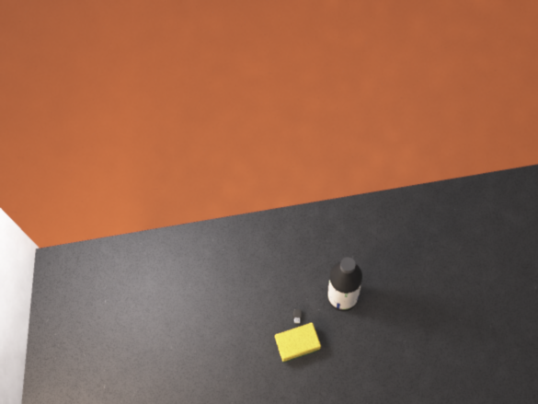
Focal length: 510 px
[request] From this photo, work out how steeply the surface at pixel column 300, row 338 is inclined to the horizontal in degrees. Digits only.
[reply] 0
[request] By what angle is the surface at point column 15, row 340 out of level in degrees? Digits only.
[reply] 90
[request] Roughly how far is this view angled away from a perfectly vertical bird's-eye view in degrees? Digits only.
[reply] 33
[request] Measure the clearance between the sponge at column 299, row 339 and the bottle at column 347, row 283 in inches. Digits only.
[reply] 2.6
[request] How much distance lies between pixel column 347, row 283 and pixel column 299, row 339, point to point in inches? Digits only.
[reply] 6.6
